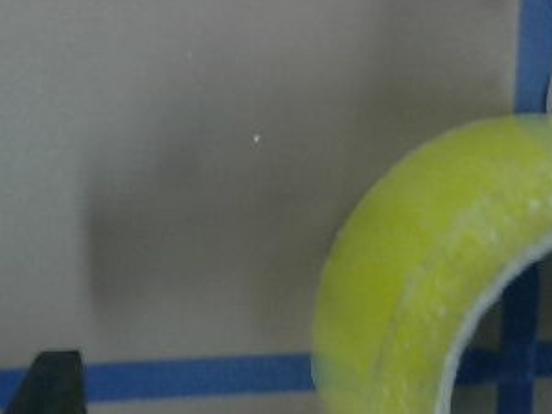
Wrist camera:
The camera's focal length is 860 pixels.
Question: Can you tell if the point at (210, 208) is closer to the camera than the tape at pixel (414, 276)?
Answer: No.

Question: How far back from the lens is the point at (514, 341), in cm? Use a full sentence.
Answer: In camera coordinates, the point at (514, 341) has a depth of 22.4 cm.

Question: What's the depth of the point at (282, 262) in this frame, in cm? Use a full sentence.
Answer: Looking through the camera, the point at (282, 262) is about 21.0 cm away.

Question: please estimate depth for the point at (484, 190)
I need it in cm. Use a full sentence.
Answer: The camera is separated from the point at (484, 190) by 16.9 cm.

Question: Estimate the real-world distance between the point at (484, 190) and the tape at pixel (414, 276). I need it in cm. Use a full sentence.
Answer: Between the point at (484, 190) and the tape at pixel (414, 276), the distance is 2.2 cm.

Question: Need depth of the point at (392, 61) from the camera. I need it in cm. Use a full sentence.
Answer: Looking through the camera, the point at (392, 61) is about 20.5 cm away.

